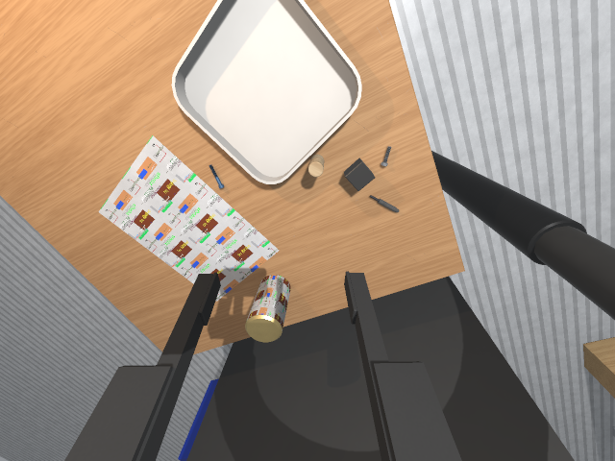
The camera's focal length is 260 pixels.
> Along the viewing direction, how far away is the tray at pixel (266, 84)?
38 centimetres
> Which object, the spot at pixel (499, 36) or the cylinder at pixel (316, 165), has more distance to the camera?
the spot at pixel (499, 36)
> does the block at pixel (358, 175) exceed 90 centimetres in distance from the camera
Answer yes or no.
no
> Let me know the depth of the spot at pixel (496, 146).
101 centimetres
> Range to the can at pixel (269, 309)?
45 centimetres
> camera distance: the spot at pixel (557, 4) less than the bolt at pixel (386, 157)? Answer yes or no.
no
